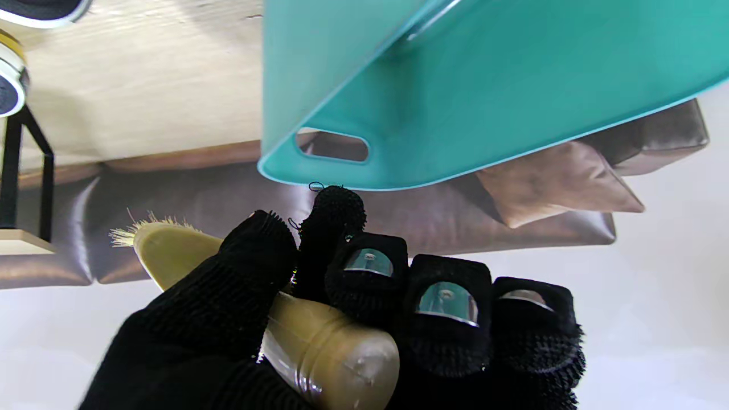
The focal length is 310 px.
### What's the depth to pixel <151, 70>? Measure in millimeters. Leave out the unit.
323

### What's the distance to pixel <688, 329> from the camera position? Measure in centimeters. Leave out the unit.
33.2

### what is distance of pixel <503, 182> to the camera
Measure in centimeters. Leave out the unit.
40.3

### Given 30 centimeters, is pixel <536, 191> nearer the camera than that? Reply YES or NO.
NO.

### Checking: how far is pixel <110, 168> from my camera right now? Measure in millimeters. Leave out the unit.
544

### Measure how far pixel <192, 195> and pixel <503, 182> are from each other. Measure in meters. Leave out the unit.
0.472

